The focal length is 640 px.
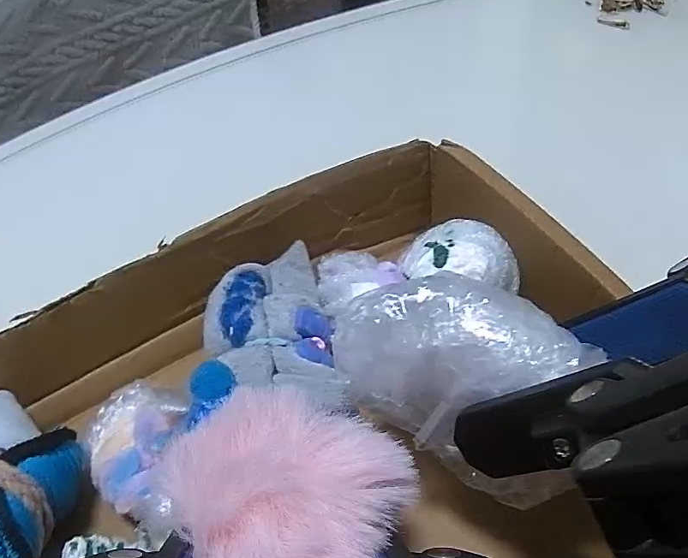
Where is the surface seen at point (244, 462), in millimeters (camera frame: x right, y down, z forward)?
(-20, 38, 132)

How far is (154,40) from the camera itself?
0.897 metres

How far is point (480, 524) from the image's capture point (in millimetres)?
179

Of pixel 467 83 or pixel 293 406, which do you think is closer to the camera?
pixel 293 406

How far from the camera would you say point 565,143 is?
301mm

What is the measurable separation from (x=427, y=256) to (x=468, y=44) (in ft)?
0.724

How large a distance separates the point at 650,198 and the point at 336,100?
0.158 metres

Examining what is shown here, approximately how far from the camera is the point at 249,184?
29.1 centimetres

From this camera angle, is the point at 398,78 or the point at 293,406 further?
the point at 398,78

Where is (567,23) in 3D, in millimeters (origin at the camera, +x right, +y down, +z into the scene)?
(139, -165, 378)

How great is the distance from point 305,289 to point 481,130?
15.6 cm

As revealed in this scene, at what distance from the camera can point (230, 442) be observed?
135 mm

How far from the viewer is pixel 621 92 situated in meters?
0.330

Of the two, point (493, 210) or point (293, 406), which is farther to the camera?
point (493, 210)

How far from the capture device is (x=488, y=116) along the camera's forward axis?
315mm

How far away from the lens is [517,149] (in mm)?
298

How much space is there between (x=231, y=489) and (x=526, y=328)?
7.4cm

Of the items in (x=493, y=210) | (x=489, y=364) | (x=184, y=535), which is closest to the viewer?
(x=184, y=535)

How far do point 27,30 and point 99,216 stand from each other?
2.199ft

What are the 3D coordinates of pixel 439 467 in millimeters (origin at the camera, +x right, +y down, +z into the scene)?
(29, 56, 191)

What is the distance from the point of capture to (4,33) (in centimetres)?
77.0

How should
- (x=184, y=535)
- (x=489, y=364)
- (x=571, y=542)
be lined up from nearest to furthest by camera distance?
(x=184, y=535)
(x=489, y=364)
(x=571, y=542)

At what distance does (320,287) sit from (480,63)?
21.2 cm
